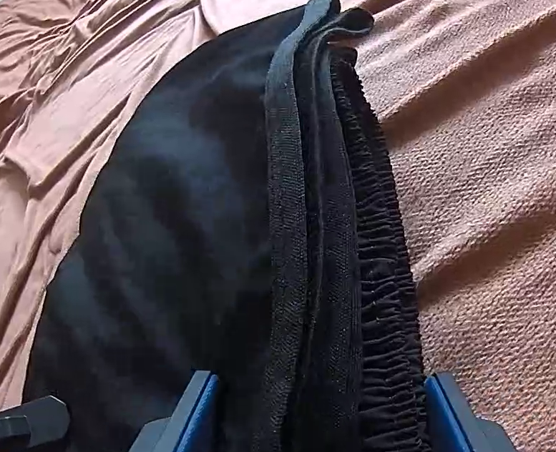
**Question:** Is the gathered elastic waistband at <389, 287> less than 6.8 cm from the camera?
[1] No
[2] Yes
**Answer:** [1]

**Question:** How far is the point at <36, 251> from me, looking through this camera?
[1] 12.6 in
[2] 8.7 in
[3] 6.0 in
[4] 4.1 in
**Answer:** [1]

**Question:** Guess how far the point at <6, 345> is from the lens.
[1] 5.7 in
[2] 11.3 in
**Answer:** [2]

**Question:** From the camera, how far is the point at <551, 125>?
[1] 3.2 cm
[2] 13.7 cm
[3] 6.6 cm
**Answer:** [2]

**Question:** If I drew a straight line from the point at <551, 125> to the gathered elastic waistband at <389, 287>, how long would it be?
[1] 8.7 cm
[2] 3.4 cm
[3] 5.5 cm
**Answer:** [1]

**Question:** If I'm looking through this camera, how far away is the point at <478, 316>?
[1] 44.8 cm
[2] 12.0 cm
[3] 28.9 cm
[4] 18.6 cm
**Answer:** [2]

